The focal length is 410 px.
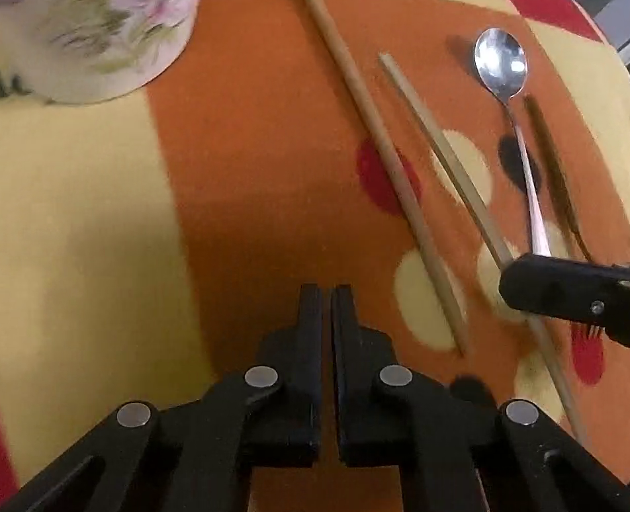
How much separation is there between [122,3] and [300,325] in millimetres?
107

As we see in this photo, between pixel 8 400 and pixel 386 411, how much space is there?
125 millimetres

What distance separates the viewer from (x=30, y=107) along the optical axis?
0.432 ft

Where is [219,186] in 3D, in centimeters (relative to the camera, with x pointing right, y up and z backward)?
(-3.5, 2.5, -14.6)

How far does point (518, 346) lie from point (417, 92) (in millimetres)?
129

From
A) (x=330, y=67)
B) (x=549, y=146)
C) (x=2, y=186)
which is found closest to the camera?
(x=2, y=186)

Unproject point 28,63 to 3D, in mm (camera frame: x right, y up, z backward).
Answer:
(-104, 65, -107)

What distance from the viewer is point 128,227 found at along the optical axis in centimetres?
13.3

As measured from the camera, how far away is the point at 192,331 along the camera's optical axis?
0.431ft

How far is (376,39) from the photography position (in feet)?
0.61

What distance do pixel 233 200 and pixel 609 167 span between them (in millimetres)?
241

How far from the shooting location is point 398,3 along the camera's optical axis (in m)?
0.20

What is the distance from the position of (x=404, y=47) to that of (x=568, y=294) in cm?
14.9

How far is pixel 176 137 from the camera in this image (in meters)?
0.15

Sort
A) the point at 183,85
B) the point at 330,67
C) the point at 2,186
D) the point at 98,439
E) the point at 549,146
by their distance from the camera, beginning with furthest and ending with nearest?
the point at 549,146, the point at 330,67, the point at 183,85, the point at 2,186, the point at 98,439

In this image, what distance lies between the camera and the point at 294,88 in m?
0.17

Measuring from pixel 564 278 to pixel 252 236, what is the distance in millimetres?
109

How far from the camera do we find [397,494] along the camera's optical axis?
134mm

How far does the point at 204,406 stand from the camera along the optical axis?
7.2 cm

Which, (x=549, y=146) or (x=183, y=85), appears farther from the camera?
(x=549, y=146)

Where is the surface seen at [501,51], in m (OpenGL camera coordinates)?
(0.105, 0.112, -0.189)

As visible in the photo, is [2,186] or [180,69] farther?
[180,69]

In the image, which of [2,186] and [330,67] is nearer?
[2,186]
